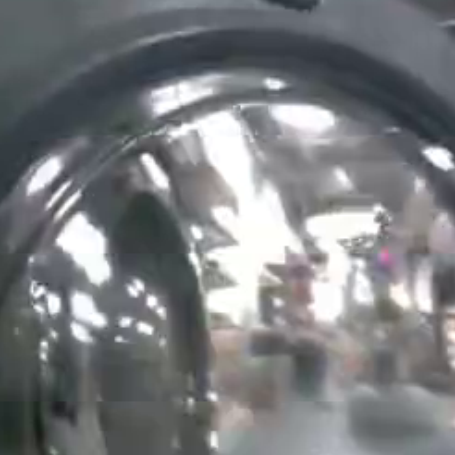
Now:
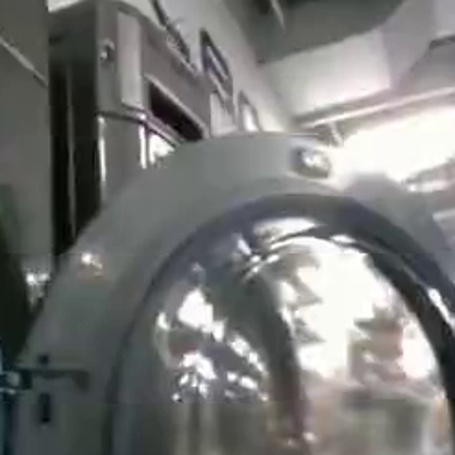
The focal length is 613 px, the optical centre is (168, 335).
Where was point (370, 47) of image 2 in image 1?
out of view
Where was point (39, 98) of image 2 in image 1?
out of view
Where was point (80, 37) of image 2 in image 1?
out of view
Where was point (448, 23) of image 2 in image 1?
out of view
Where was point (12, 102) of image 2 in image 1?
out of view
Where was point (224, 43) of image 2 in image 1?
out of view
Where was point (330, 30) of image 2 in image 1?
out of view
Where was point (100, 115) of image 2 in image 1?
out of view
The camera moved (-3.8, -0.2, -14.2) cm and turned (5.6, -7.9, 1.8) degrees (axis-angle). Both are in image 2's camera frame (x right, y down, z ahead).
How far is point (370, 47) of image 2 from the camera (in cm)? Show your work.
In image 1: out of view, so can't triangulate
Depth ≈ 515.2 cm
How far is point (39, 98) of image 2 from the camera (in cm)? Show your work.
In image 1: out of view, so can't triangulate
Depth ≈ 50.8 cm
